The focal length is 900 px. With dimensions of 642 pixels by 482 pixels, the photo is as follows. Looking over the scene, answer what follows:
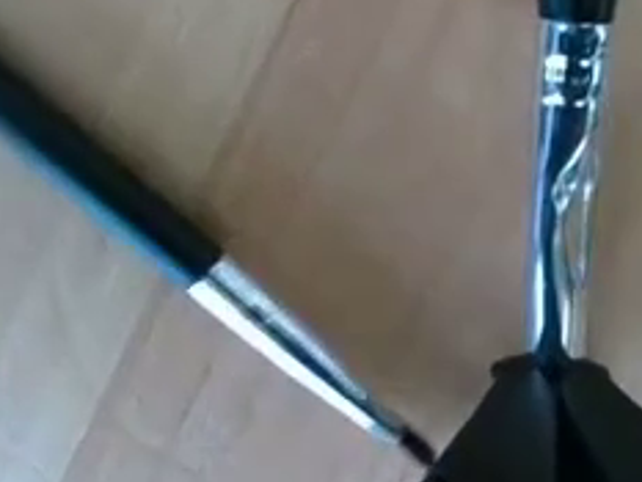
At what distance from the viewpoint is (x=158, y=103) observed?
0.330 feet

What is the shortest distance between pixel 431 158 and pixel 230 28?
1.01 inches

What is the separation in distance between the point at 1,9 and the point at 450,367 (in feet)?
0.207

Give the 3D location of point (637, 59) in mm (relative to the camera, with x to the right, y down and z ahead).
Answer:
(36, -21, 97)

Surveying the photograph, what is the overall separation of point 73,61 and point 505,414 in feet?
0.190

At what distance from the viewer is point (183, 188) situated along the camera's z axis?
0.103m

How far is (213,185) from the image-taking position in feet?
0.339

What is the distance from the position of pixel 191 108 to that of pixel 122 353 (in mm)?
30

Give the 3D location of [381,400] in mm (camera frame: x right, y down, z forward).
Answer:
(8, 20, 111)

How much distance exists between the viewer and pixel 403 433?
4.37 inches

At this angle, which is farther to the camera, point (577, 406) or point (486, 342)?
point (486, 342)

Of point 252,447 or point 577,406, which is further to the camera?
point 252,447

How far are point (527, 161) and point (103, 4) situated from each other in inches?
1.91

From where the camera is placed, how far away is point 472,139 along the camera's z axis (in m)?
0.101

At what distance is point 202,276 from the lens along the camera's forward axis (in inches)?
4.05

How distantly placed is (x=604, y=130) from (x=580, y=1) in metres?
0.016

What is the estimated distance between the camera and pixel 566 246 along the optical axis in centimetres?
10.2

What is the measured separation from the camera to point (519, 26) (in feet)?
0.317

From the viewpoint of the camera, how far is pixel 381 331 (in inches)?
4.25

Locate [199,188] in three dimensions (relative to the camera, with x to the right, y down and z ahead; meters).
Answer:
(-0.013, -0.006, 0.103)
